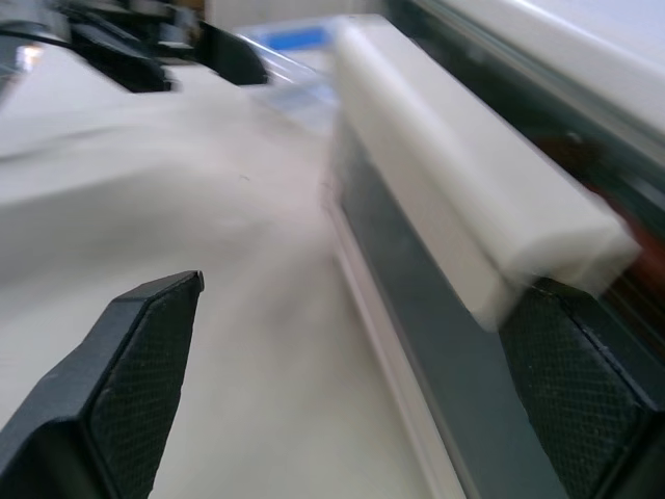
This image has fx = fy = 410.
### I want to know how far the point at (595, 263) is from the camera. Measure in inches. Tell me briefly.
The camera sees the point at (595, 263) at a depth of 3.1 inches.

### I want to know how far the point at (112, 34) is from the camera. Measure in inches. Tell me briefly.
The camera sees the point at (112, 34) at a depth of 8.3 inches.

### I want to know how far the point at (516, 259) is from the camera. Measure in inches. Tell me briefly.
The camera sees the point at (516, 259) at a depth of 3.0 inches.

### I want to know how far the point at (626, 386) is from the camera. Measure in inches. Tell me briefly.
The camera sees the point at (626, 386) at a depth of 2.3 inches.

### I want to know how far the point at (567, 287) is from the camera. Measure in inches. Tell me briefly.
The camera sees the point at (567, 287) at a depth of 3.0 inches.

